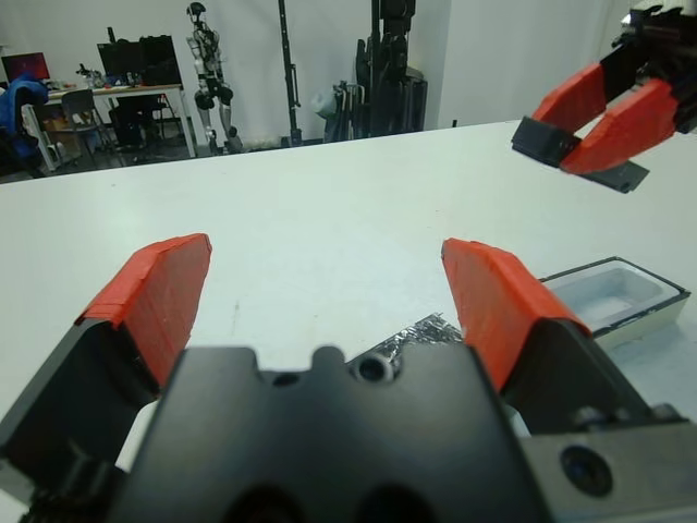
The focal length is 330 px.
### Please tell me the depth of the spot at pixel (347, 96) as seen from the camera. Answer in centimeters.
roughly 141.4 cm

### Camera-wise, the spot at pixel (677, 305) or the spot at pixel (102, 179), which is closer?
the spot at pixel (677, 305)

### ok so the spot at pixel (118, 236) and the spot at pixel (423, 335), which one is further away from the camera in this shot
the spot at pixel (118, 236)

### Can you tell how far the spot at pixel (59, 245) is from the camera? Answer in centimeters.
roughly 28.7 cm

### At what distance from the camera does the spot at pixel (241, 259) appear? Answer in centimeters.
roughly 27.3 cm

